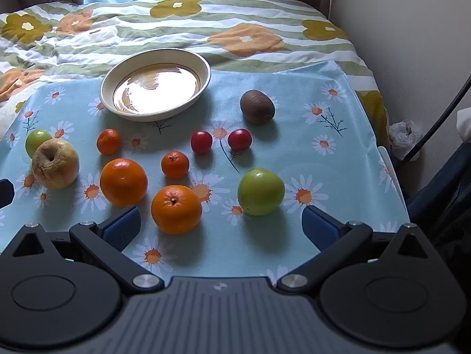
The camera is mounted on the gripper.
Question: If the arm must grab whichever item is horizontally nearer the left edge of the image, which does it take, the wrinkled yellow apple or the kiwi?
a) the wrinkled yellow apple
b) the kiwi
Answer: a) the wrinkled yellow apple

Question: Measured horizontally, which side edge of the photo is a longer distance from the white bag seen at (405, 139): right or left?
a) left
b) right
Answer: a) left

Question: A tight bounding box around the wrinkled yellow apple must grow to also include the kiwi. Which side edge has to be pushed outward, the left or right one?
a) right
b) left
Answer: a) right

